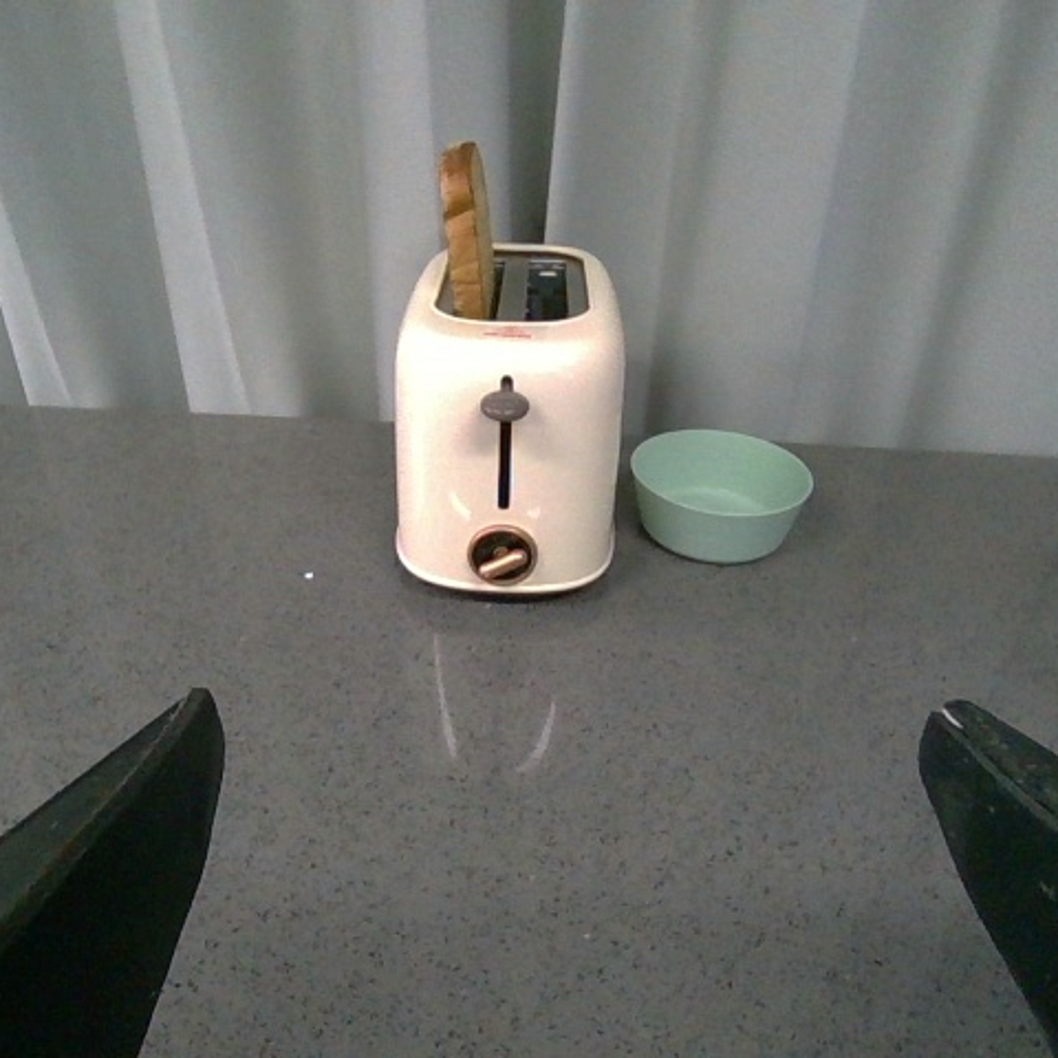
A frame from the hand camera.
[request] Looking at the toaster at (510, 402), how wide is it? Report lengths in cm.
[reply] 12.4
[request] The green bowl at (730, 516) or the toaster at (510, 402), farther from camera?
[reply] green bowl
